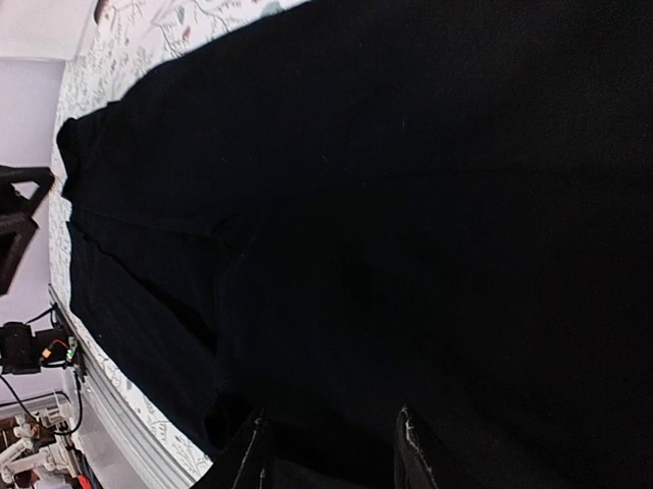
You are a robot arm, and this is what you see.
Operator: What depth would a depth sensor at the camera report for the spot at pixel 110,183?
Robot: 0.263 m.
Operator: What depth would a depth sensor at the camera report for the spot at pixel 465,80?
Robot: 0.093 m.
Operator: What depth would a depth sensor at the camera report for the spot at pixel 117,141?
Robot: 0.239 m.
